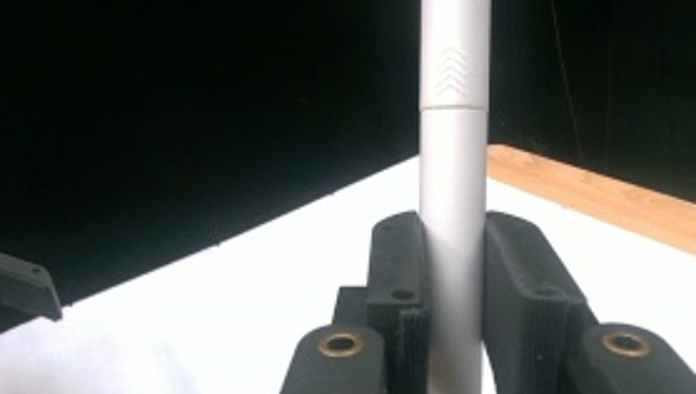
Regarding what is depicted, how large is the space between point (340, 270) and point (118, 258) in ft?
1.896

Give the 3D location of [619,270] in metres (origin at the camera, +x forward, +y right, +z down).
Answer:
(0.360, 0.190, 0.051)

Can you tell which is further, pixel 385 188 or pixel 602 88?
pixel 602 88

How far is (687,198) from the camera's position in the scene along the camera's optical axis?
1.430 m

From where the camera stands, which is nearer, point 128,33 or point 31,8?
point 31,8

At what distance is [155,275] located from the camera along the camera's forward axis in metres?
0.473

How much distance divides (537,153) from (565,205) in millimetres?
973

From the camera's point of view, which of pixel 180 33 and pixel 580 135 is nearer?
pixel 180 33

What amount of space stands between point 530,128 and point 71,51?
1028mm

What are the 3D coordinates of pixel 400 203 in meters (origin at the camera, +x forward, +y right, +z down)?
(0.512, 0.051, 0.006)

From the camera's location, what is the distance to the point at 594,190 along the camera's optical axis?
495mm

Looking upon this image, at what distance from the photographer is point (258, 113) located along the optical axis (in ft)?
3.137

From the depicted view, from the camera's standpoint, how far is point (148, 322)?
415 millimetres

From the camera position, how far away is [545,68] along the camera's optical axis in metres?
1.342

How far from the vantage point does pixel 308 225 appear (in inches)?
19.94

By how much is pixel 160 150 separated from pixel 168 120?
0.048 metres

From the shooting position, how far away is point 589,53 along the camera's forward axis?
139.2 centimetres
